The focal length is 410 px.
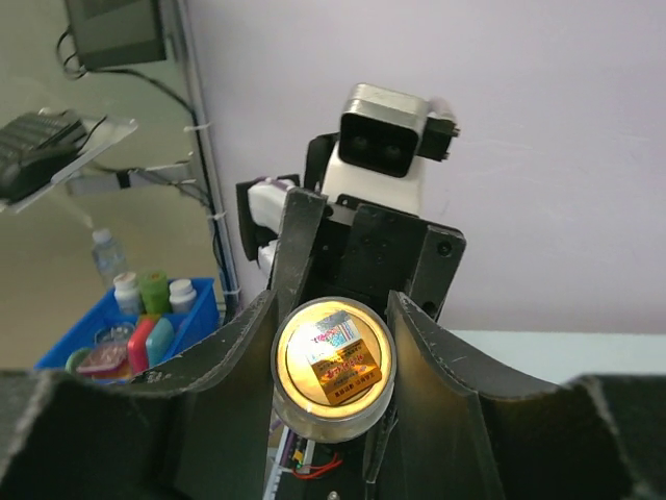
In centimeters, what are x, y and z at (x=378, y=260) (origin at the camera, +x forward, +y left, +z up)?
(23.6, -2.4, -0.5)

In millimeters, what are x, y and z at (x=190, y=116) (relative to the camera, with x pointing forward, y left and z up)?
(662, 240, 223)

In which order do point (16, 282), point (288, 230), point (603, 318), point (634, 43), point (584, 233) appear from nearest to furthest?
point (288, 230) < point (634, 43) < point (584, 233) < point (603, 318) < point (16, 282)

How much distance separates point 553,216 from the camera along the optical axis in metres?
0.695

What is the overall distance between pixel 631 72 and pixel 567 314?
421 mm

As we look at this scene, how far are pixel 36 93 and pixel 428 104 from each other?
78.8 cm

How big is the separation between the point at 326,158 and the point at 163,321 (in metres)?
0.445

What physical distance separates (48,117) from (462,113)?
664 mm

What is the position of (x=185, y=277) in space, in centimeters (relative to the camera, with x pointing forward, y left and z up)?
(82.6, 30.9, -5.1)

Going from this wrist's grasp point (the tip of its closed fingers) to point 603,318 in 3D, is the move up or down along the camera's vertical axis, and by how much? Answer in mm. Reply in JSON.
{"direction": "down", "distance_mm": 108}

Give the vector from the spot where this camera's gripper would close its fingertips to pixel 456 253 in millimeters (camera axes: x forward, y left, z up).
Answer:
(70, -65, 16)

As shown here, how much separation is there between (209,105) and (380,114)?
54.3 cm

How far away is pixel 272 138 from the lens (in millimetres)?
685

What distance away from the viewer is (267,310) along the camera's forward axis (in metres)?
0.132

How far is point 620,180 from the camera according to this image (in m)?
0.658

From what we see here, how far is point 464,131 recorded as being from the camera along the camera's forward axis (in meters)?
0.651

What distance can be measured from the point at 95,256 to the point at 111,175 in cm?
22.3

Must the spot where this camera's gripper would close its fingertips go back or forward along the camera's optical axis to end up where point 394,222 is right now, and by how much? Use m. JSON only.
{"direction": "forward", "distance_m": 0.081}

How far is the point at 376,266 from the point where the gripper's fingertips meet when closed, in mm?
91

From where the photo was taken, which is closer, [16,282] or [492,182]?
[492,182]

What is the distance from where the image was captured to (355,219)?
0.234 metres

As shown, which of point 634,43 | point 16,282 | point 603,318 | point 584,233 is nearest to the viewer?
point 634,43

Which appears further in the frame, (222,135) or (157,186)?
(157,186)

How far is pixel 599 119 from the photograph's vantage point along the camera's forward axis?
0.623 meters

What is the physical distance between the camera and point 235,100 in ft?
2.176

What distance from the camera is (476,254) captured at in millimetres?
740

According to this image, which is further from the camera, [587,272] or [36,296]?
[36,296]
